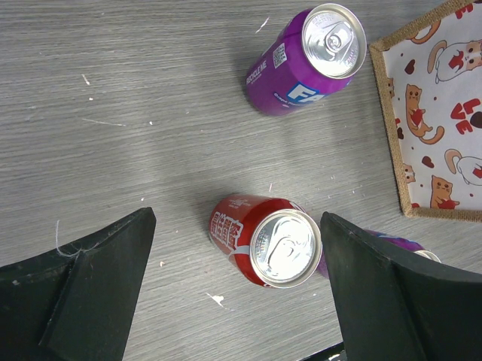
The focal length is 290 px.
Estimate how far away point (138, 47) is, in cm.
27.6
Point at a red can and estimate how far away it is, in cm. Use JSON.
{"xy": [268, 237], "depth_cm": 19.1}
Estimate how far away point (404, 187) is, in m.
0.362
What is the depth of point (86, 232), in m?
0.266
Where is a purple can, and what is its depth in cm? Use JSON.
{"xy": [313, 59], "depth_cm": 20.6}
